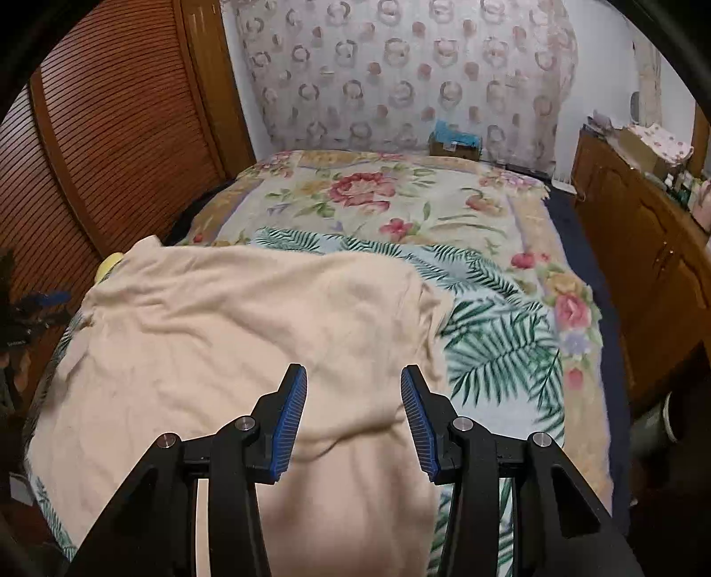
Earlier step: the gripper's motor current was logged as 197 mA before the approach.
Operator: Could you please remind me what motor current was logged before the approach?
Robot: 197 mA
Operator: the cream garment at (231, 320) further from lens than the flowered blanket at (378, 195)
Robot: Nope.
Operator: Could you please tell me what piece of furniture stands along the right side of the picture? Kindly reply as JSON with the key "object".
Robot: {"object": "wooden cabinet"}
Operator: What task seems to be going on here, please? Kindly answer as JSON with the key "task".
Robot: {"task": "handling a cream-coloured cloth or garment laid out on a bed, possibly to fold it"}
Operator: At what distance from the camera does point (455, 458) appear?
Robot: 6.7 centimeters, roughly.
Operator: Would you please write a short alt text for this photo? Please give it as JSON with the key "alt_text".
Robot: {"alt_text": "A two-fingered gripper reaches toward a cream cloth spread over floral and leaf-patterned bedding in a bedroom."}
